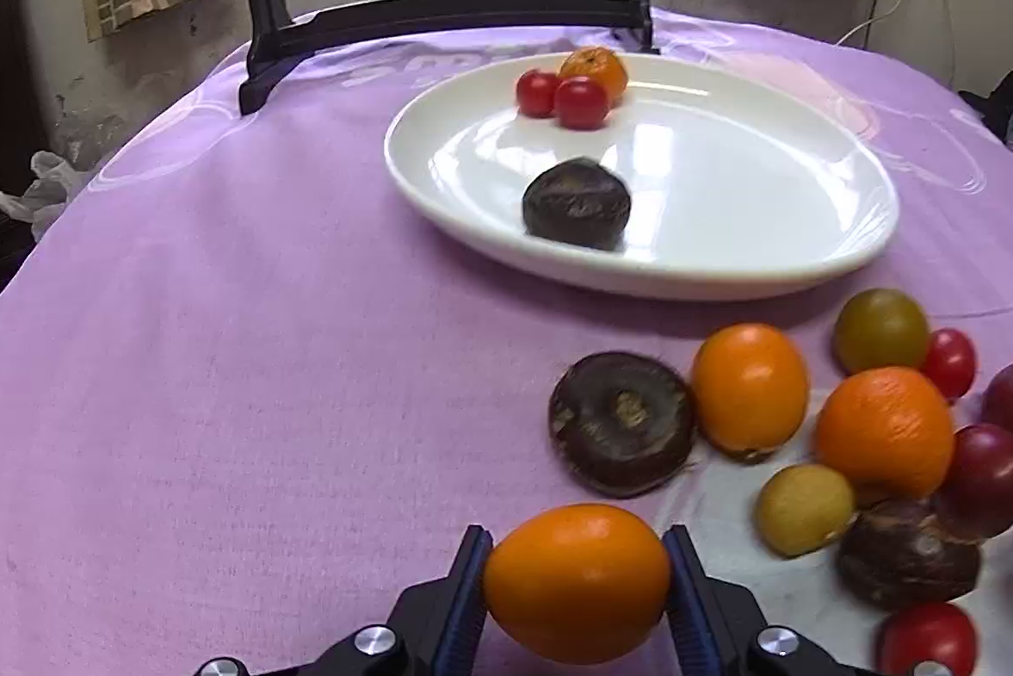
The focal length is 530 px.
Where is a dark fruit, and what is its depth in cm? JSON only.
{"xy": [622, 417], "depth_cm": 14.7}
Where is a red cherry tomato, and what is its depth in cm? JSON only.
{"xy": [933, 631], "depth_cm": 10.4}
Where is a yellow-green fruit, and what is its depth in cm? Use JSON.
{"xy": [804, 511], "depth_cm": 13.0}
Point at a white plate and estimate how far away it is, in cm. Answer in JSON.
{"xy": [751, 195], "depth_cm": 24.5}
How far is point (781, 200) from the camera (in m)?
0.245
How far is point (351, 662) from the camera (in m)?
0.070
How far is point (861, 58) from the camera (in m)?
0.454
